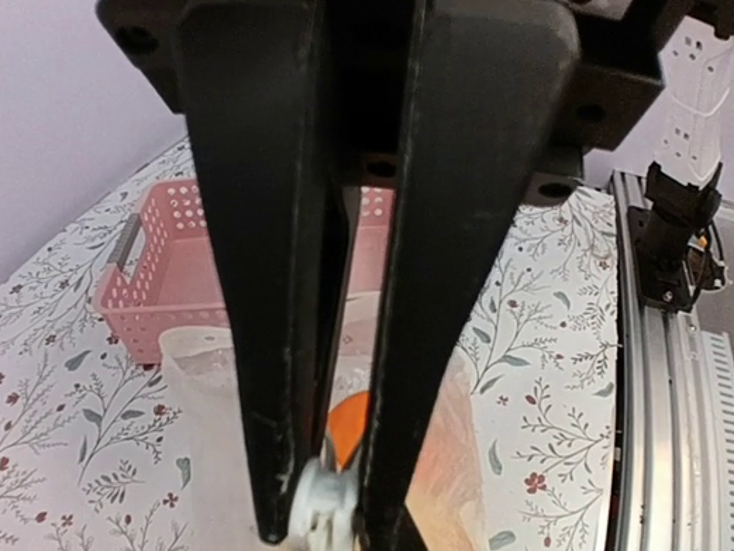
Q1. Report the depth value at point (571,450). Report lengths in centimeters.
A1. 35.3

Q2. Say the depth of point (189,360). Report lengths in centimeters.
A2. 39.7

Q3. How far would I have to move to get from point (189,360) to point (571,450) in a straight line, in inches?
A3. 13.1

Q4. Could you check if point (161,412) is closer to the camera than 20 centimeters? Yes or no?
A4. no

